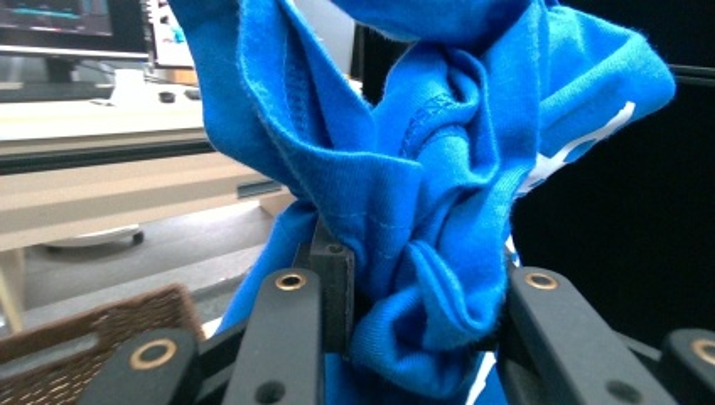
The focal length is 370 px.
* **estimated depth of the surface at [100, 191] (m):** 1.3
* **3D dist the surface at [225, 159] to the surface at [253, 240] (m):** 0.5
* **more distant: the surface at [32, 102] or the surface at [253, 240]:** surface at [253, 240]
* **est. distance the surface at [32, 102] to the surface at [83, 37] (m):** 0.4
